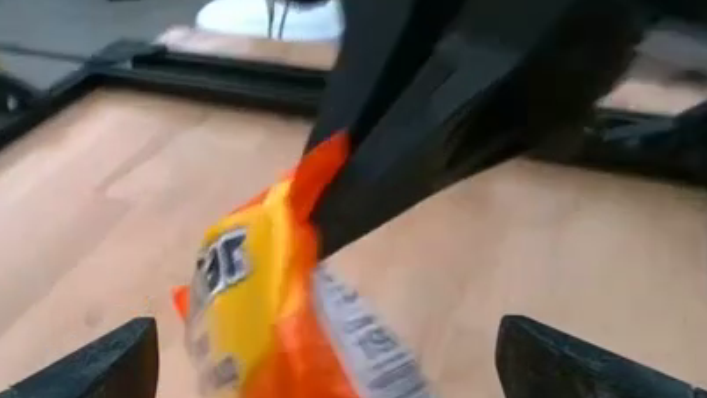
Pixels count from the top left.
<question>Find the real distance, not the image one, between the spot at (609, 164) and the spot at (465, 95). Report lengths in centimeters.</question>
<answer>36.3 centimeters.</answer>
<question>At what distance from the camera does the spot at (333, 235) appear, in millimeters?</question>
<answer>123 millimeters.</answer>
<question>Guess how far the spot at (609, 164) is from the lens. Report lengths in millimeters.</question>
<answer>449 millimeters.</answer>
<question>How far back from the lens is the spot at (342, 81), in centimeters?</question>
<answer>13.4 centimeters.</answer>
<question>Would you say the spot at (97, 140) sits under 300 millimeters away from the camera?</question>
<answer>Nope.</answer>
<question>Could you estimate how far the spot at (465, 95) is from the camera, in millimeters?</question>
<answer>125 millimeters.</answer>
